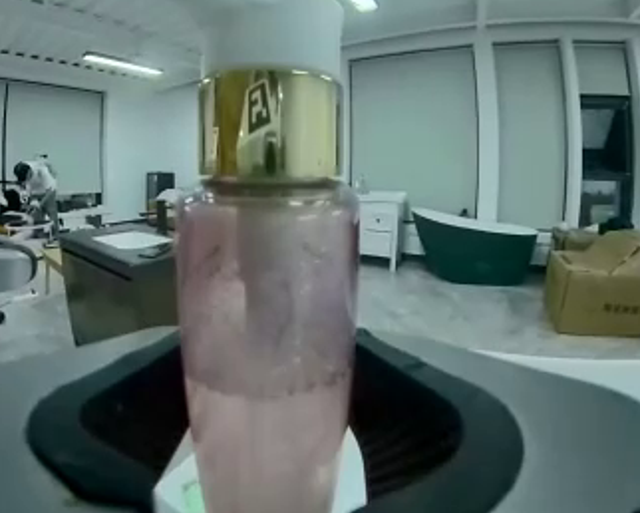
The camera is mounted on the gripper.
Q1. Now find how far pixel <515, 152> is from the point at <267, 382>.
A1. about 3.80 m

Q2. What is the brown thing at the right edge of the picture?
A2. a cardboard box

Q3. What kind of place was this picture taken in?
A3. an indoor office or workroom

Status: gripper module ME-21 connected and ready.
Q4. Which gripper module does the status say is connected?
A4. ME-21

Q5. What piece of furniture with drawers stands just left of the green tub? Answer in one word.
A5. cabinet

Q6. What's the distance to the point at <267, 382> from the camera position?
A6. about 0.08 m

